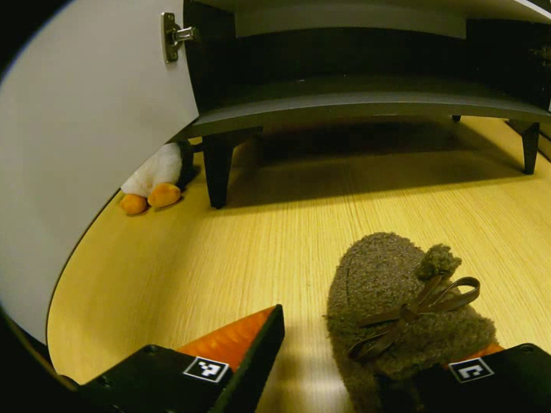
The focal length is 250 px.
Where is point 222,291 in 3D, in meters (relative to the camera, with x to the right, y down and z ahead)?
(-0.050, 0.081, 0.198)

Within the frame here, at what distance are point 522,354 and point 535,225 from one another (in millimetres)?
216

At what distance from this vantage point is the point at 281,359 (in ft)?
0.462

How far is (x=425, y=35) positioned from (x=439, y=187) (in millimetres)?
356

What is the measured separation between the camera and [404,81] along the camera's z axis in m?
0.252

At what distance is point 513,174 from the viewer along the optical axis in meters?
0.219

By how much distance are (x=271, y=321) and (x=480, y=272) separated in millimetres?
168

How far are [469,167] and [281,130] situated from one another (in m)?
0.341

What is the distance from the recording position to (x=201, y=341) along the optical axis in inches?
4.13

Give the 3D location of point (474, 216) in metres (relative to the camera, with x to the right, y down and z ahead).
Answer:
(0.198, 0.012, 0.188)

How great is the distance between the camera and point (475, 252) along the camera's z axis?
0.516 feet

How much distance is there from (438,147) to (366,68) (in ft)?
0.685

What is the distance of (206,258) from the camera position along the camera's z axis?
0.234 m

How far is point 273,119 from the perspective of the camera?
19.5 centimetres

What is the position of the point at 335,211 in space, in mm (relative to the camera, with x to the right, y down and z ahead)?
(61, 5, 248)

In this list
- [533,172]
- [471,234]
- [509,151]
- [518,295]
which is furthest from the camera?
[509,151]

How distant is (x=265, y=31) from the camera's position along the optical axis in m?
0.336

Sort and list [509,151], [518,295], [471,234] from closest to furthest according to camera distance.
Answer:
[518,295], [471,234], [509,151]

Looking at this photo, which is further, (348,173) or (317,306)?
(348,173)

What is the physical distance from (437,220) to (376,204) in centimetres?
6.7

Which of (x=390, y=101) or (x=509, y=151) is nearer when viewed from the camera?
(x=390, y=101)

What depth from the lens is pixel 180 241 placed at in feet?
0.861

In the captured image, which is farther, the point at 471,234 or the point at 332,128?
the point at 332,128
